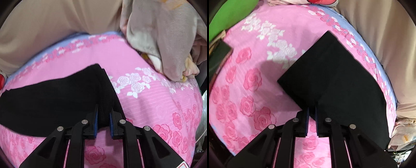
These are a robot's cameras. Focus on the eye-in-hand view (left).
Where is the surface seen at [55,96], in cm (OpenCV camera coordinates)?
(-10.0, 1.9, 14.4)

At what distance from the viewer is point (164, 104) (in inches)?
4.57

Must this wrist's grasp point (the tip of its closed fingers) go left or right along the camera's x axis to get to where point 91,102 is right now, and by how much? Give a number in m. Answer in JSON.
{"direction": "left", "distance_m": 0.021}

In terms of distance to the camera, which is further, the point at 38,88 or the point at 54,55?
the point at 54,55

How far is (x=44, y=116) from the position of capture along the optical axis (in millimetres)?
122

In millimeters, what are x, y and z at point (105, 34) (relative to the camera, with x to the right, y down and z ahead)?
(7, -264, 342)

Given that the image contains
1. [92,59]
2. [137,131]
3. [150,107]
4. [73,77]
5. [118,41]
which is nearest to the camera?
[137,131]

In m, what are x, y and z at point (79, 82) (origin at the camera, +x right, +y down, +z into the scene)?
(-0.048, -0.008, 0.152)

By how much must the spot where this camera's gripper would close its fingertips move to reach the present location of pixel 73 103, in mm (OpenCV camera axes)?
(-54, -8, 1)

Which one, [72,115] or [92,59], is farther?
[92,59]

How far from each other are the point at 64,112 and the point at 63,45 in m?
0.38

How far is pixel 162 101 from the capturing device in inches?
4.79

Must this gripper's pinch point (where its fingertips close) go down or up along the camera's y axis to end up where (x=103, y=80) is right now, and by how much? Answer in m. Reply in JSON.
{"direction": "up", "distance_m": 0.048}

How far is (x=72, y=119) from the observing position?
0.12 meters

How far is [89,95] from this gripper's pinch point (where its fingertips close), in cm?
3.4

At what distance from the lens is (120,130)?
0.219ft

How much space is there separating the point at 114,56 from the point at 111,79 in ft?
0.30

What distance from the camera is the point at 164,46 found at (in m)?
0.17

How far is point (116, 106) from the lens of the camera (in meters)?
0.12

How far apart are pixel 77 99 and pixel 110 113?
0.07 meters

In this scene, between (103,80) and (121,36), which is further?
(121,36)

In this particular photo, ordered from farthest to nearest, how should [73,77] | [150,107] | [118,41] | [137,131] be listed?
1. [118,41]
2. [73,77]
3. [150,107]
4. [137,131]

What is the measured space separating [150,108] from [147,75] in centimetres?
8.2

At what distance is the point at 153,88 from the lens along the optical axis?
0.14m

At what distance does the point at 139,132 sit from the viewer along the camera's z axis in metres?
0.07

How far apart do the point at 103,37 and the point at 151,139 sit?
384 mm

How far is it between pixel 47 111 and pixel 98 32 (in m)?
0.41
